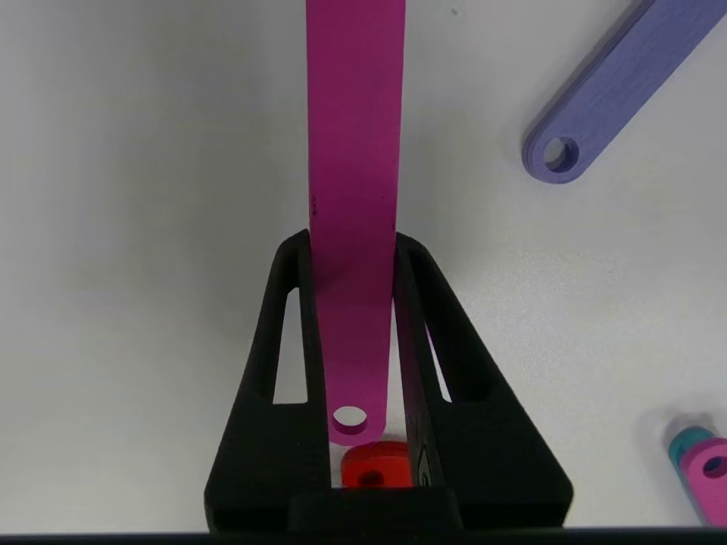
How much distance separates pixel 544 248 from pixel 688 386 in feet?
0.26

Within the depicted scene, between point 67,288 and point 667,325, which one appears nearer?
point 67,288

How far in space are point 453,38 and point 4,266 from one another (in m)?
0.15

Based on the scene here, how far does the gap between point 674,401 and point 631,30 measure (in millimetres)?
127

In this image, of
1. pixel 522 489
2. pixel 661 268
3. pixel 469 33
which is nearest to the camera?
pixel 522 489

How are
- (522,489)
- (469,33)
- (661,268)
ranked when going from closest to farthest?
(522,489) → (469,33) → (661,268)

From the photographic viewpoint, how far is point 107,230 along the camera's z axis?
145 millimetres

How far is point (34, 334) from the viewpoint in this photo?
15.1 centimetres

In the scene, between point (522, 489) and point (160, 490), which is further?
point (160, 490)

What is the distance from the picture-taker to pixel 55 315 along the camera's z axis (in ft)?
0.49

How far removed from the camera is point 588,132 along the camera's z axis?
0.15m

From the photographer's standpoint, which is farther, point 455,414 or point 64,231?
point 64,231

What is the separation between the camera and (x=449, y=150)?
151mm

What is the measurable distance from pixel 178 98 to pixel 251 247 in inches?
1.94

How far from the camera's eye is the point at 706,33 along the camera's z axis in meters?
0.15

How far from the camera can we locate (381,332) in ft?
0.41

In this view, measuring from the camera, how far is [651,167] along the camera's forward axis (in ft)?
0.52

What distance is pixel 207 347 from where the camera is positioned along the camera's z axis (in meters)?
0.16

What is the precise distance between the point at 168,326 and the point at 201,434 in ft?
0.14

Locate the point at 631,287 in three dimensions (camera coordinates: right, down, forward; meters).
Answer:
(0.088, 0.005, 0.171)

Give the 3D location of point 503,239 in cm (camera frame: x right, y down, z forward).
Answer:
(4.4, -1.1, 16.1)

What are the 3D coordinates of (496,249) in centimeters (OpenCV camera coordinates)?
(4.2, -0.7, 16.1)

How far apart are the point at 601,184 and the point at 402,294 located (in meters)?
0.09
